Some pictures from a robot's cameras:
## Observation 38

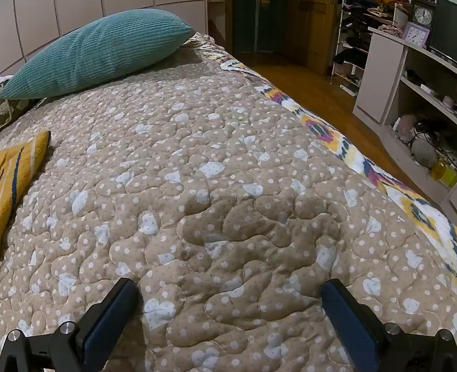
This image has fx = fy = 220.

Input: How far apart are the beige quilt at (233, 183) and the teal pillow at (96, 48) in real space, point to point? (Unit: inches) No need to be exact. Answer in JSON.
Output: {"estimate_in": 15}
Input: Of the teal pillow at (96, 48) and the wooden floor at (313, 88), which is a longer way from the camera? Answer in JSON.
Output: {"estimate": "wooden floor"}
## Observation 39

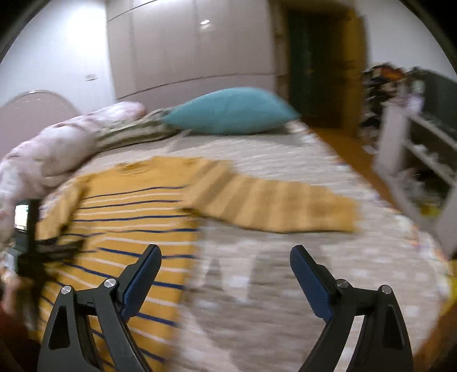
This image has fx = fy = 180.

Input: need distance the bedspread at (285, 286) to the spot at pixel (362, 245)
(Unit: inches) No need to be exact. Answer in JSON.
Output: {"estimate_in": 5}
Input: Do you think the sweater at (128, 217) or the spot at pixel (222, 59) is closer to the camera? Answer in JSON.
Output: {"estimate": "sweater at (128, 217)"}
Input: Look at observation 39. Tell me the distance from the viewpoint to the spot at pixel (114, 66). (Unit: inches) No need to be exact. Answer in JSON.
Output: {"estimate_in": 60}
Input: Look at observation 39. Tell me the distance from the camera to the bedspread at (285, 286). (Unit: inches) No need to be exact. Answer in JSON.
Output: {"estimate_in": 7}
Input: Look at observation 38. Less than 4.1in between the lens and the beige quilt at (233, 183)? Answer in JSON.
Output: {"estimate": false}
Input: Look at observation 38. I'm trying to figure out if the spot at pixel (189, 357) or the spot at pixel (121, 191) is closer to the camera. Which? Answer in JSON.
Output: {"estimate": "spot at pixel (189, 357)"}
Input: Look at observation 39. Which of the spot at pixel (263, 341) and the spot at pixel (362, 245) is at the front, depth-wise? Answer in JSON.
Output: {"estimate": "spot at pixel (263, 341)"}
